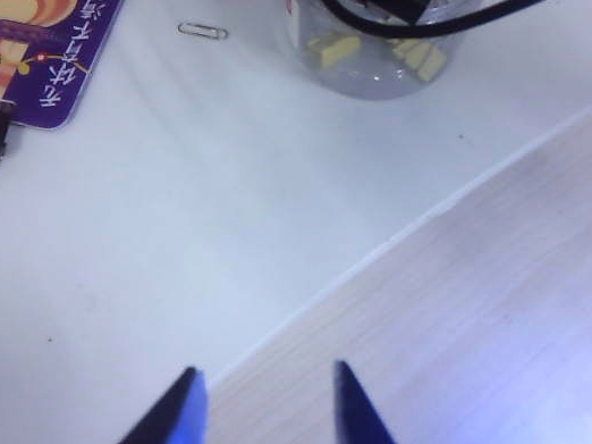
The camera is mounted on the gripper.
(1) If this photo were flipped left-to-right, would the card near (30, 49) appear to the right or left of the paperclip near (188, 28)? Format: JSON
Solution: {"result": "right"}
(2) Suppose the paperclip gets towed away from the card near (30, 49). Which side of the paperclip is at the front, left or right? Format: JSON
Solution: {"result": "right"}
